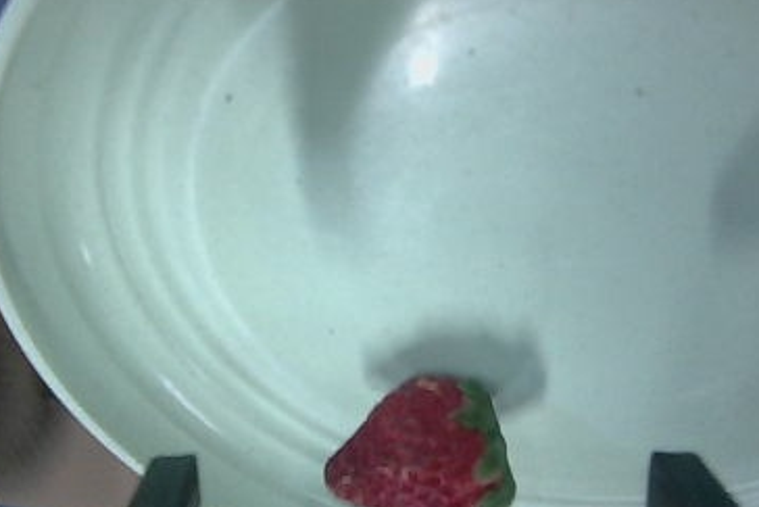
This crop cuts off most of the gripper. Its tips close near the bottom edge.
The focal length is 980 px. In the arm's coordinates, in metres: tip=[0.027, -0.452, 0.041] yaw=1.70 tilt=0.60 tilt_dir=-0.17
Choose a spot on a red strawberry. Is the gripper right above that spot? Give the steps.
Red strawberry: pixel (428, 464)
Spot straight below the gripper: (454, 319)
Gap right in the image ≈ -0.002 m
Gap up in the image ≈ -0.022 m
Image right, in the arm's axes = (cos(yaw), sin(yaw)) = (cos(1.70), sin(1.70)) = (-0.129, 0.992)
Image up, in the arm's axes = (-sin(yaw), cos(yaw)) = (-0.992, -0.129)
Move = gap right × image right + gap up × image up = -0.002 × (-0.129, 0.992) + (-0.022) × (-0.992, -0.129) = (0.022, 0.001) m
New position = tip + move = (0.027, -0.452) + (0.022, 0.001) = (0.049, -0.451) m
Distance to move = √(0.022² + 0.001²) = 0.022 m
Lined up (within 0.02 m)? 0.022 ≥ 0.02, so no
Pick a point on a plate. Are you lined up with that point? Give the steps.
Plate: pixel (572, 78)
Spot straight below the gripper: (454, 319)
Gap right in the image ≈ 0.015 m
Gap up in the image ≈ 0.058 m
Image right, in the arm's axes = (cos(yaw), sin(yaw)) = (cos(1.70), sin(1.70)) = (-0.129, 0.992)
Image up, in the arm's axes = (-sin(yaw), cos(yaw)) = (-0.992, -0.129)
Move = gap right × image right + gap up × image up = 0.015 × (-0.129, 0.992) + 0.058 × (-0.992, -0.129) = (-0.059, 0.007) m
New position = tip + move = (0.027, -0.452) + (-0.059, 0.007) = (-0.032, -0.445) m
Distance to move = √((-0.059)² + 0.007²) = 0.059 m
Lined up (within 0.02 m)? 0.059 ≥ 0.02, so no
